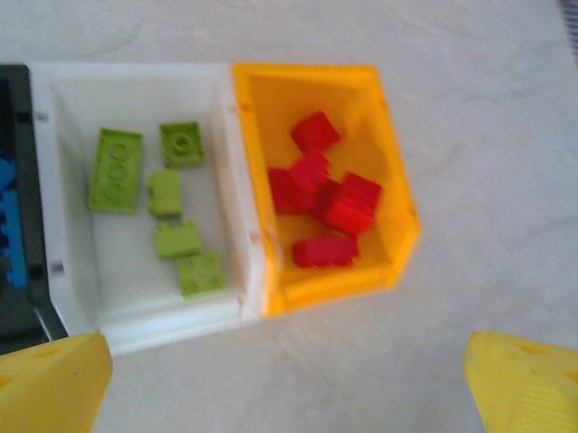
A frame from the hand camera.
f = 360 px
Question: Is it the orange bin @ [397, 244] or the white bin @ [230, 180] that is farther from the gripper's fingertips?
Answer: The orange bin.

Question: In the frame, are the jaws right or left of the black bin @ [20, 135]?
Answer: Right.

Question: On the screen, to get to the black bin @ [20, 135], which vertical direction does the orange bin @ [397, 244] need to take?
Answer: Up.

